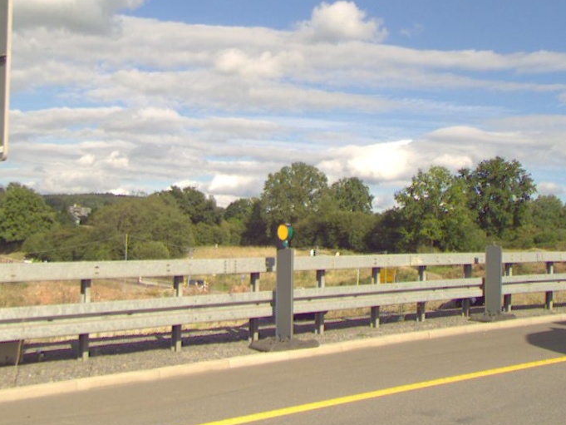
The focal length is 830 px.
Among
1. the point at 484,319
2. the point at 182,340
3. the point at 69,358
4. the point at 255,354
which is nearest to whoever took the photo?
the point at 69,358

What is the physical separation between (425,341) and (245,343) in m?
2.70

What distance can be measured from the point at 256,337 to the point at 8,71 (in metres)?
4.75

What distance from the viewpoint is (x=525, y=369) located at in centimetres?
916

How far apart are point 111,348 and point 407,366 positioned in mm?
3391

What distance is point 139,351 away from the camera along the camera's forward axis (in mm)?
9285

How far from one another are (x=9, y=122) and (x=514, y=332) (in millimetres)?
8271

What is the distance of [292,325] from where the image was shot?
39.9 ft

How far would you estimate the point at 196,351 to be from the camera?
9.47 meters

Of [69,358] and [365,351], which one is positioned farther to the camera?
[365,351]

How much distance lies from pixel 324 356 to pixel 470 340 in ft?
8.50

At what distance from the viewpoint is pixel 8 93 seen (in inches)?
302

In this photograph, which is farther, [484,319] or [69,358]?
[484,319]

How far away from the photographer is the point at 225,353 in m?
9.47

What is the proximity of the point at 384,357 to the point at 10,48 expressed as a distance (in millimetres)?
5339

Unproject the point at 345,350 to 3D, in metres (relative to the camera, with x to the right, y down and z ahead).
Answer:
(0.76, 1.65, 10.38)

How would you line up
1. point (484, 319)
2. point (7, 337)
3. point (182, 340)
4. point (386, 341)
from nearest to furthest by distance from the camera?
point (7, 337) < point (182, 340) < point (386, 341) < point (484, 319)

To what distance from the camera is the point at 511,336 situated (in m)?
12.1

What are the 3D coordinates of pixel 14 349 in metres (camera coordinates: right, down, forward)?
(-2.78, 1.36, 8.28)

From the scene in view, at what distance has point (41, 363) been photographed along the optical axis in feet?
27.0

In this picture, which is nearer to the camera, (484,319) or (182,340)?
(182,340)

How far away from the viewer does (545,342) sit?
11472 millimetres

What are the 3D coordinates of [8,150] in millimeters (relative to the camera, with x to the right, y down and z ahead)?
(-2608, -565, 7633)
